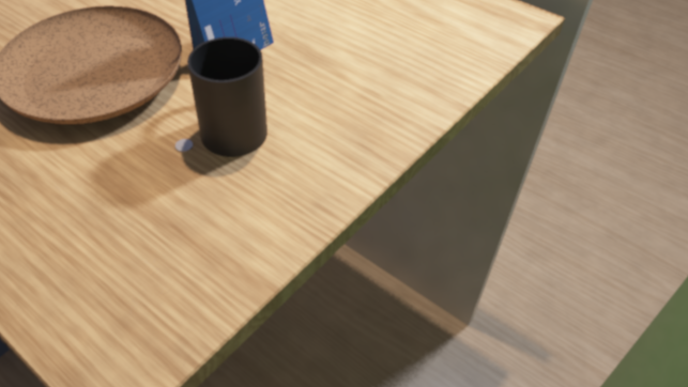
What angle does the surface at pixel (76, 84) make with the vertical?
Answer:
90°.
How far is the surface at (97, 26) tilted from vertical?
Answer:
64°.
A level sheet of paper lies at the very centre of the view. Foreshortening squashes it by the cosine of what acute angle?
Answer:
42°.
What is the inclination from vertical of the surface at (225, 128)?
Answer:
0°.
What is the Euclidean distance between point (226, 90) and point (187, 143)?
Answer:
111 millimeters.
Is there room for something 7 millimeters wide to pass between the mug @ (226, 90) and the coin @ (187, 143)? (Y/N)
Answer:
Y.
